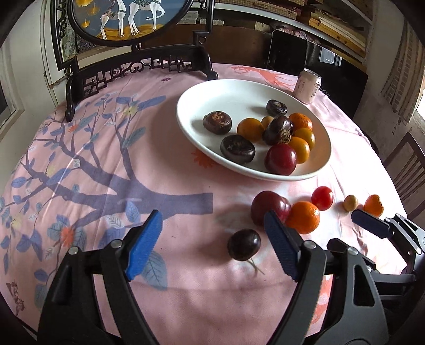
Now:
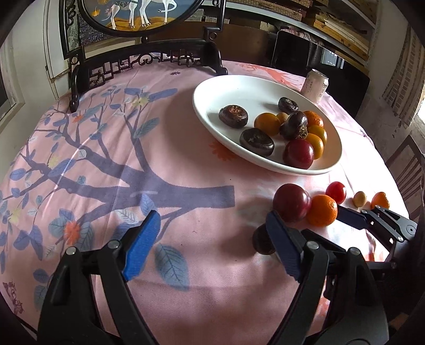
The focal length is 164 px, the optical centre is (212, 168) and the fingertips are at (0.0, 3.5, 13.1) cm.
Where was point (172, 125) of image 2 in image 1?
[157, 134]
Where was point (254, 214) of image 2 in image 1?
[232, 220]
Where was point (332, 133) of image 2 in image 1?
[322, 135]
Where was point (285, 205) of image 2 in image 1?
[261, 212]
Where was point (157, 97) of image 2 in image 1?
[146, 105]
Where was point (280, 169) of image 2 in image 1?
[258, 176]
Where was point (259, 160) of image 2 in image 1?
[236, 167]
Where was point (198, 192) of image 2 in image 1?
[178, 199]
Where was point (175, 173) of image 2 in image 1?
[158, 181]
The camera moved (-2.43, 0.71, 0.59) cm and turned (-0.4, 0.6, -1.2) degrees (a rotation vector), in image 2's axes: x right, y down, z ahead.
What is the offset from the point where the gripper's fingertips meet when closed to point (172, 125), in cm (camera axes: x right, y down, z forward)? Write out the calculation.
Match in image 1: (157, 134)
Lens distortion: too large to triangulate
Depth ≈ 21.7 cm
Right of the camera ≈ -5.6 cm
Down from the camera ≈ -6.0 cm
From the fingertips = (right, down, depth) - fingertips = (-5.6, -6.0, 21.7) - (0.0, 3.5, 13.1) = (-5.6, -9.5, 8.6) cm
Is that point where the fingertips would close? no
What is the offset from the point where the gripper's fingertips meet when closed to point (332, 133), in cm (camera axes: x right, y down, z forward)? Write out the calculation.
Match in image 1: (322, 135)
Lens distortion: too large to triangulate
Depth ≈ 22.9 cm
Right of the camera ≈ 21.4 cm
Down from the camera ≈ -6.2 cm
From the fingertips = (right, down, depth) - fingertips = (21.4, -6.2, 22.9) - (0.0, 3.5, 13.1) = (21.4, -9.7, 9.8) cm
Is that point where the fingertips would close? no
